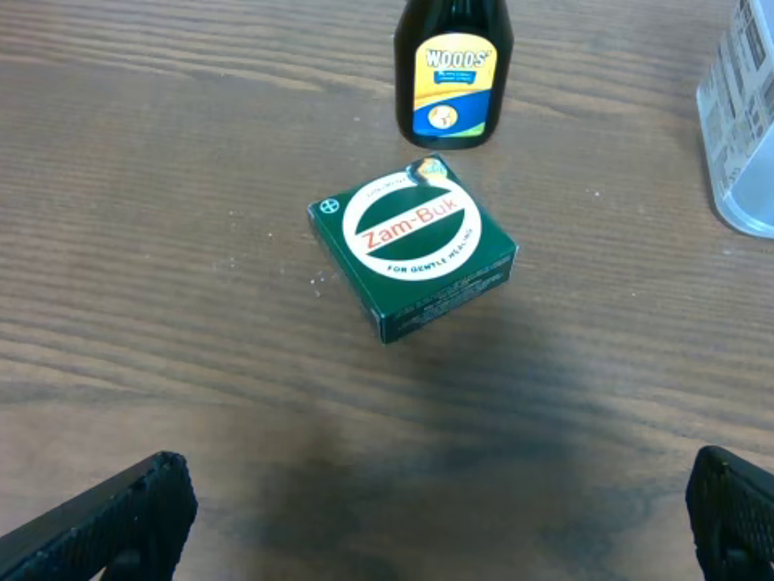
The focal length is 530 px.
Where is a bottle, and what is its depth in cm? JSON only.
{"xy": [453, 34], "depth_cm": 21.9}
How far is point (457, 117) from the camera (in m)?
0.253
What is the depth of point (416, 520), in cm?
18.1
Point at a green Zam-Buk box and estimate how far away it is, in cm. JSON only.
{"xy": [418, 244], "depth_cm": 21.0}
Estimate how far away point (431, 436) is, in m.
0.196
